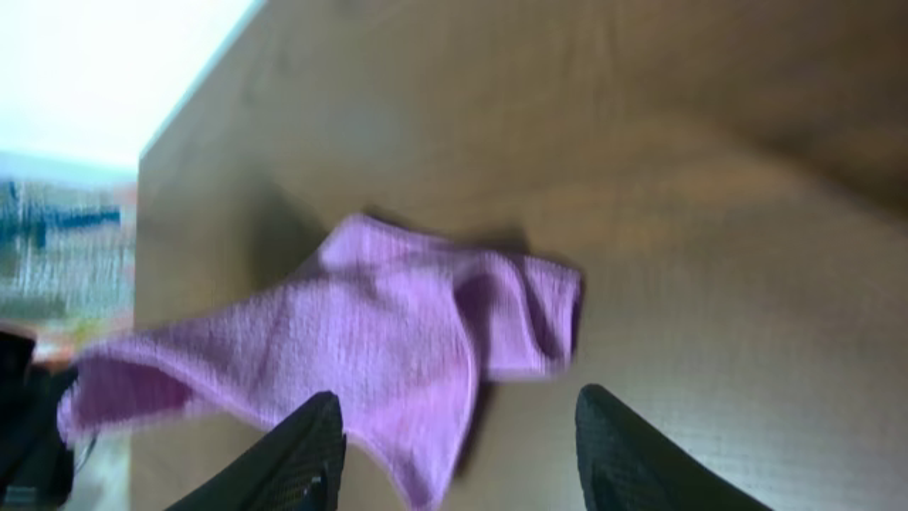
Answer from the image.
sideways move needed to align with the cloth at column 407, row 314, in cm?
It's 2.7 centimetres to the left.
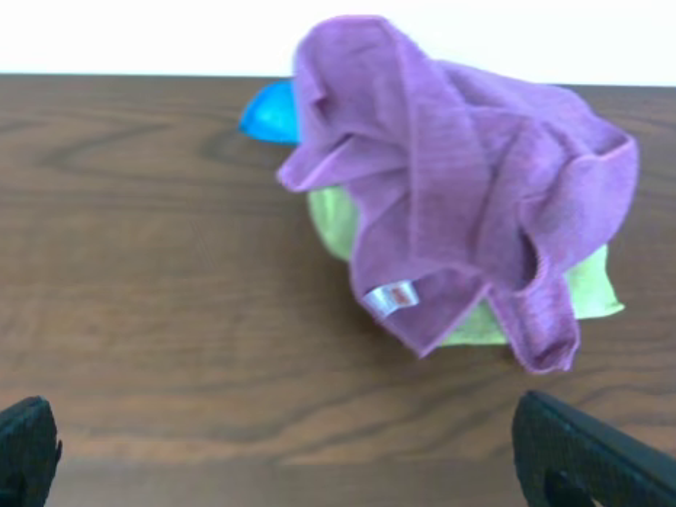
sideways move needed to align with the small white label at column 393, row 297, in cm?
It's 7.8 centimetres to the right.
